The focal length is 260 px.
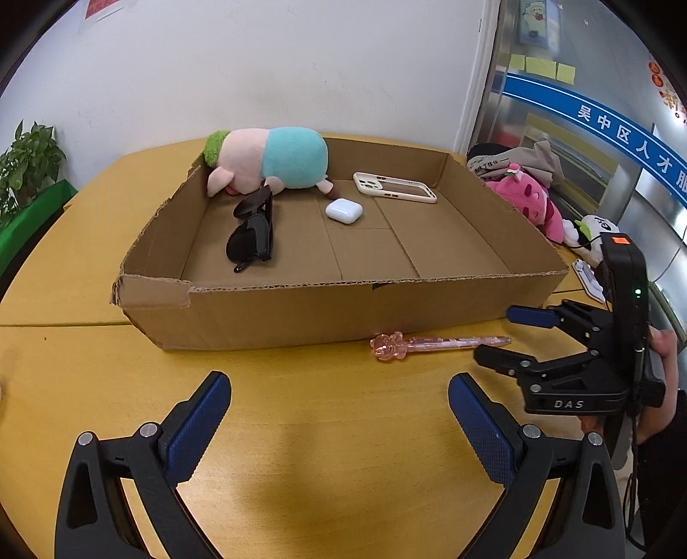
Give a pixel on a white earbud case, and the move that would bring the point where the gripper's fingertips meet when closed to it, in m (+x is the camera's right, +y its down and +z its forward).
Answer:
(344, 211), offset (0.006, -0.145, 0.198)

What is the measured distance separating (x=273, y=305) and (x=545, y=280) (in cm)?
25.6

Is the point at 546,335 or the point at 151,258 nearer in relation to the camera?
the point at 151,258

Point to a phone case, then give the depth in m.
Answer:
(394, 187), 0.432 m

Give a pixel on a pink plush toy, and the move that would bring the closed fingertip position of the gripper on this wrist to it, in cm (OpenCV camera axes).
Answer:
(537,202), offset (39.6, -22.3, 26.3)

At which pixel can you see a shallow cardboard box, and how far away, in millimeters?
(301, 314), 165 millimeters

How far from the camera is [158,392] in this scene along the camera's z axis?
16.1 centimetres

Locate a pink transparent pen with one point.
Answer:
(438, 345)

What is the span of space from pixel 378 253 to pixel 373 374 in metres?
0.152

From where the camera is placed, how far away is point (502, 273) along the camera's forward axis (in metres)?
0.317

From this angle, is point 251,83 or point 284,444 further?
point 251,83

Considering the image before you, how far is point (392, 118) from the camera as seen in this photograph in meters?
0.780

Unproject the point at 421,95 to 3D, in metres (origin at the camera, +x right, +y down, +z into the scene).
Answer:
(0.294, -0.728, 0.716)

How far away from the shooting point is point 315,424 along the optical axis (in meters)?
0.169

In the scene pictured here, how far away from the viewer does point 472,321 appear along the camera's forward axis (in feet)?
0.788

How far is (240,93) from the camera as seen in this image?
61.2 centimetres

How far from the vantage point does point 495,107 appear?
713 millimetres

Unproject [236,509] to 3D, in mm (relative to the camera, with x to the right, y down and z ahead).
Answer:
(-66, 135, 117)

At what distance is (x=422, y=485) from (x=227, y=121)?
0.986 m

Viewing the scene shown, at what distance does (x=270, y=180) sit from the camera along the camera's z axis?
33.2 centimetres

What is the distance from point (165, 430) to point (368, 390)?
0.152 m

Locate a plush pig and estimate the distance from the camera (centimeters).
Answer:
[275,159], 31.2 centimeters

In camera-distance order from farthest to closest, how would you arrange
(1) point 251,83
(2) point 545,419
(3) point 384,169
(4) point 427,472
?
1. (1) point 251,83
2. (3) point 384,169
3. (2) point 545,419
4. (4) point 427,472
